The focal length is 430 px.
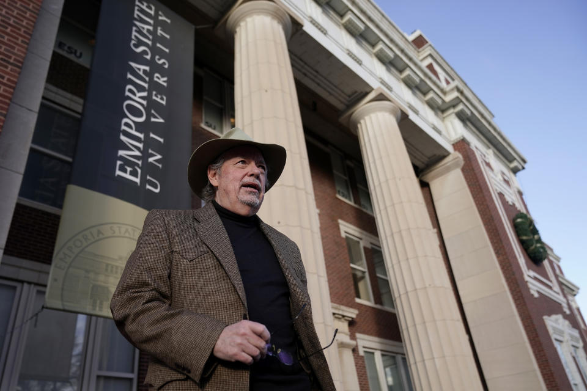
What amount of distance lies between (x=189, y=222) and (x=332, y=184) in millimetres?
13009

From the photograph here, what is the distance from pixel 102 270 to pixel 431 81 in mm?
15049

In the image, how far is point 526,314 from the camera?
1401 cm

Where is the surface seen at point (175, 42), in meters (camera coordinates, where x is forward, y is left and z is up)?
(8.24, 2.28, 2.95)

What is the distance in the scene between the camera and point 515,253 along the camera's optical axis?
15680 millimetres

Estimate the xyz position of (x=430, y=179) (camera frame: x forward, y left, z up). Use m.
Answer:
(17.41, -5.58, 0.66)

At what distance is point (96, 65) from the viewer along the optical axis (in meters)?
6.36

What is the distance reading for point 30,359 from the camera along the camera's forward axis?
19.8 ft

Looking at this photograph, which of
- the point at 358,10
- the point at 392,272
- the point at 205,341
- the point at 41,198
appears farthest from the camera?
the point at 358,10

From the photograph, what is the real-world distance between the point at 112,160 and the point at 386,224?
23.1 ft

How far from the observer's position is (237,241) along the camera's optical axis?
222 centimetres

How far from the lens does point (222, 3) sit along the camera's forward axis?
9727 mm

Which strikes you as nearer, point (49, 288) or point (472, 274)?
point (49, 288)

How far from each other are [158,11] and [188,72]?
1.45 m

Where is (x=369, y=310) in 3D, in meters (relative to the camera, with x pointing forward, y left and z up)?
(13.05, -2.30, -3.49)

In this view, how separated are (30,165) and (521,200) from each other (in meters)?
21.3

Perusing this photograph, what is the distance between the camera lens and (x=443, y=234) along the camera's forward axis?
16.3 m

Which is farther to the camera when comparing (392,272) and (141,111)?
(392,272)

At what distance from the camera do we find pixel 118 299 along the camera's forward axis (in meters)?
1.73

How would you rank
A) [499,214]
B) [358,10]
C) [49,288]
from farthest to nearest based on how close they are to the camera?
[499,214], [358,10], [49,288]

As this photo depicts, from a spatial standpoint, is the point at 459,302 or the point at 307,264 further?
the point at 459,302

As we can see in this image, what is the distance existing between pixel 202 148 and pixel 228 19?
8033mm

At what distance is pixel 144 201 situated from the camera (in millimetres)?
5859
